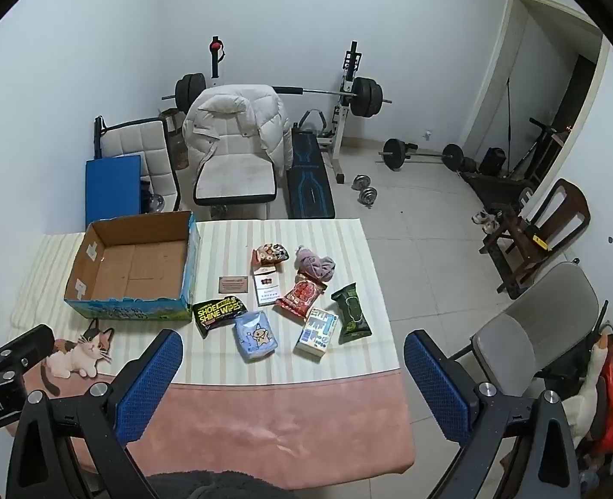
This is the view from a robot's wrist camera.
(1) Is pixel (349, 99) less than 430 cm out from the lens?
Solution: Yes.
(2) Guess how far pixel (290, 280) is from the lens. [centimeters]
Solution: 65.5 cm.
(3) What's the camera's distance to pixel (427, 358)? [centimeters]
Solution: 9.2 cm.
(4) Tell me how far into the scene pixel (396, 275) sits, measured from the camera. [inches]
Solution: 62.3 in.
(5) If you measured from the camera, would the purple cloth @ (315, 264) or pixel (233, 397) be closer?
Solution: Pixel (233, 397).
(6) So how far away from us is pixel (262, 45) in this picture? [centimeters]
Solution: 154.4 cm.
